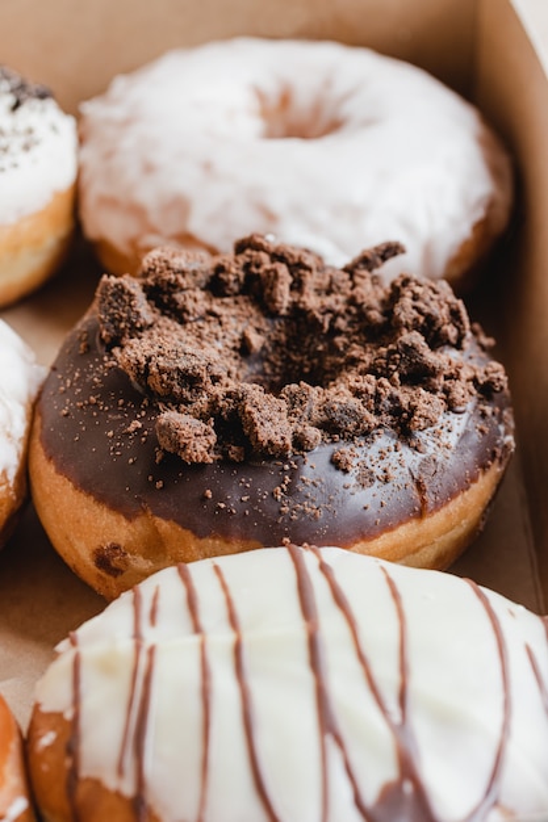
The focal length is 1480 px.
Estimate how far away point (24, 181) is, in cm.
33.5
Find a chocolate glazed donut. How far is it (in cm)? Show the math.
Pixel: (267, 414)
Opposite edges: (34, 433), (507, 394)
Span in the image = √((507 − 34)² + (433 − 394)²) = 475 px
Actual span ≈ 8.7 cm
Depth = focal length × actual span ÷ span in the image = 1480 × 8.7 ÷ 475 = 27.1 cm
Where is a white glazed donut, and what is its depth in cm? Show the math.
Pixel: (289, 156)
Opposite edges: (84, 145), (510, 172)
Span in the image = √((510 − 84)² + (172 − 145)²) = 427 px
Actual span ≈ 9.9 cm
Depth = focal length × actual span ÷ span in the image = 1480 × 9.9 ÷ 427 = 34.3 cm
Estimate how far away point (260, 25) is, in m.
0.397
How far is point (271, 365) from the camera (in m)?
0.290
